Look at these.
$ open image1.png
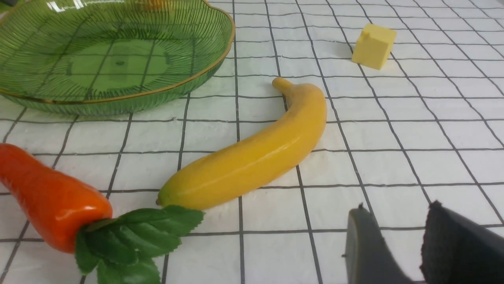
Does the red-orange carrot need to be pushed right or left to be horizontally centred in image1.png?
right
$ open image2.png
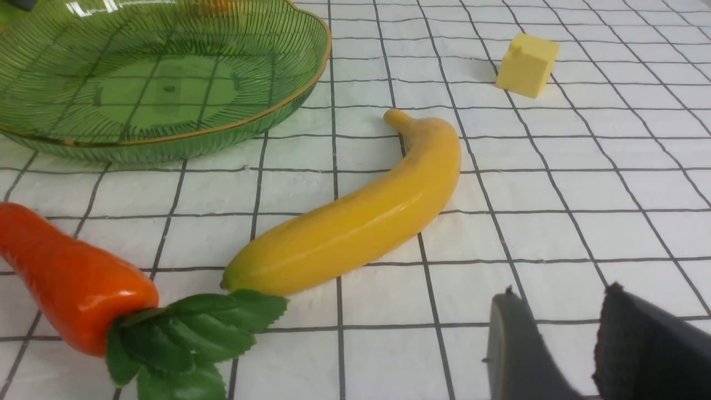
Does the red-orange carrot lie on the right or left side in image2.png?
left
